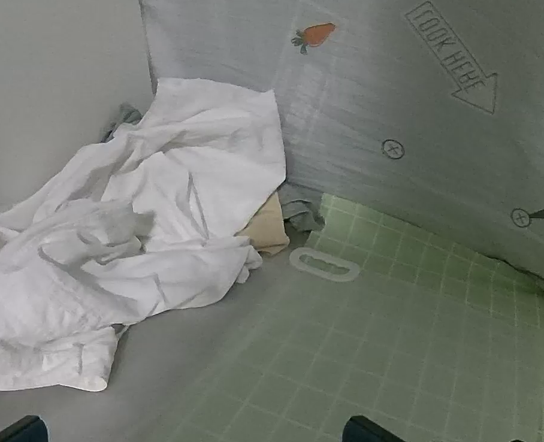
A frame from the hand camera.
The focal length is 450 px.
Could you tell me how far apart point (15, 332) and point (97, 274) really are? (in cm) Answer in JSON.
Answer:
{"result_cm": 11.2}
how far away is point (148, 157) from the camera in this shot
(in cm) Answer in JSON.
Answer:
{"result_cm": 54.5}
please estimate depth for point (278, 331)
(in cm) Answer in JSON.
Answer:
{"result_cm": 46.8}
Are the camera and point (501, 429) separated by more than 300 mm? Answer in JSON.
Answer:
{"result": true}
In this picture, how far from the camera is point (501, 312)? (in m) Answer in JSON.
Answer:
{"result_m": 0.519}
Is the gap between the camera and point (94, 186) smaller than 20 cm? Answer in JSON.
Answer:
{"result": false}
